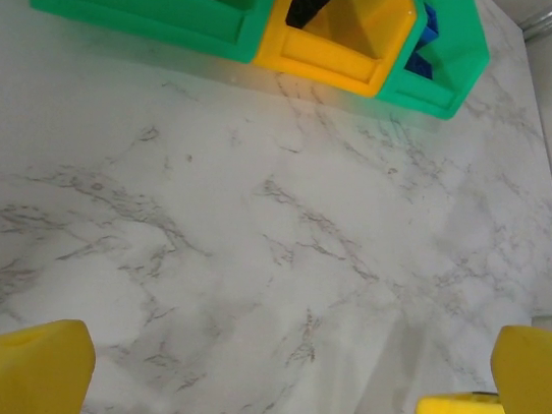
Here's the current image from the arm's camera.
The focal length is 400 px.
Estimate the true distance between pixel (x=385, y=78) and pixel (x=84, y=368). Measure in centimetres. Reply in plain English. It's about 29.7 cm.
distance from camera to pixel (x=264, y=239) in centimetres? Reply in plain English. About 26.3 cm from the camera.
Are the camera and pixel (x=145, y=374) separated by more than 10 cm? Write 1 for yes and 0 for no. 1
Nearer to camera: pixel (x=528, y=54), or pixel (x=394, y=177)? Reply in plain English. Pretty sure it's pixel (x=394, y=177).
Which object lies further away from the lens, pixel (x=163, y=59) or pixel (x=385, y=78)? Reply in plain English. I think pixel (x=385, y=78).
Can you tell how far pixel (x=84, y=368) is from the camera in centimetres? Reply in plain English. 9.3 cm.
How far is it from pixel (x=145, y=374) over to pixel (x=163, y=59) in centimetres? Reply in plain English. Best guess: 18.4 cm.
